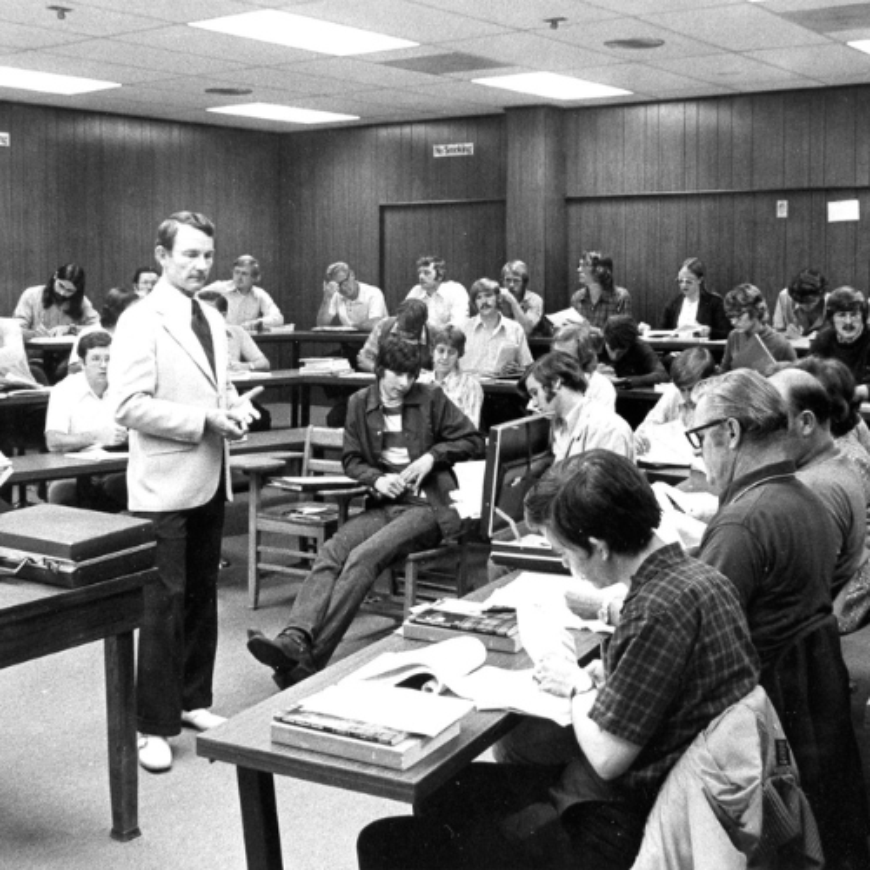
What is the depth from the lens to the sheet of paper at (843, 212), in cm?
1103.9
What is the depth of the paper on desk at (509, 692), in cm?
241.6
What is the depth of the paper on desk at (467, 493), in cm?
488.7
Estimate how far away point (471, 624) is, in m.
2.816
